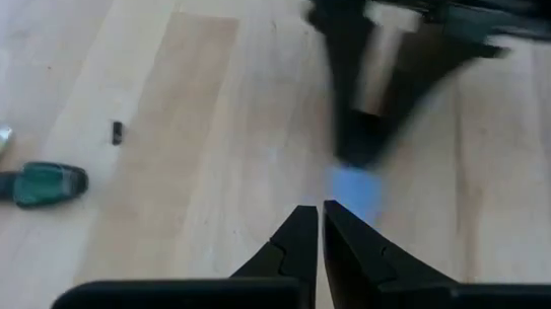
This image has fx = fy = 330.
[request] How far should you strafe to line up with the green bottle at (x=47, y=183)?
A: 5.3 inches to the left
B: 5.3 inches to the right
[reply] A
